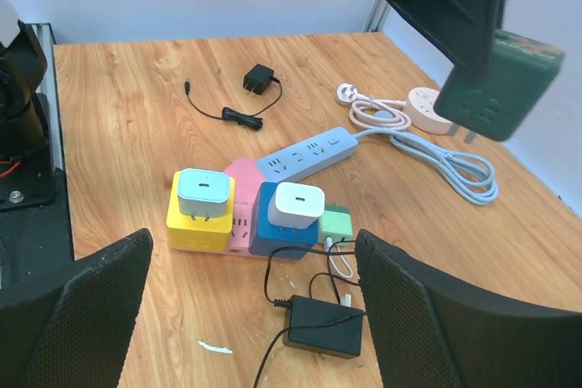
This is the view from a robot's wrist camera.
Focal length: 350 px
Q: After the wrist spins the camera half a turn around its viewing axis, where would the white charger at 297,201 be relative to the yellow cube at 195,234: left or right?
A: left
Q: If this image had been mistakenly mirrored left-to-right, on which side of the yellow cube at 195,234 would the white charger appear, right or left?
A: left
